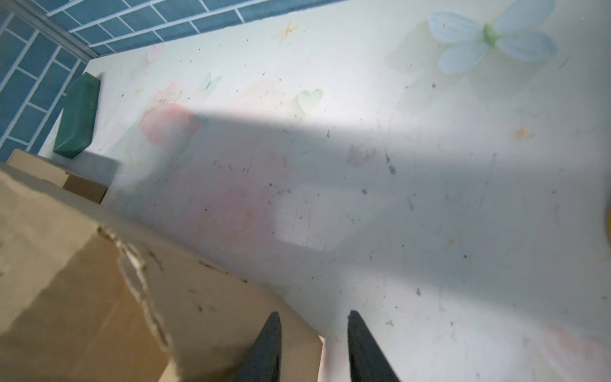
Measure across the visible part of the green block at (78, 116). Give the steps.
True span ≈ 20.2 cm
Opposite edges: (69, 158), (88, 73)
Span in the image = √((88 - 69)² + (158 - 73)²) = 87 px
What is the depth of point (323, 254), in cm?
20.7
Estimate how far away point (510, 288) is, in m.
0.15
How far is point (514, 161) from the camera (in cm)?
17.5
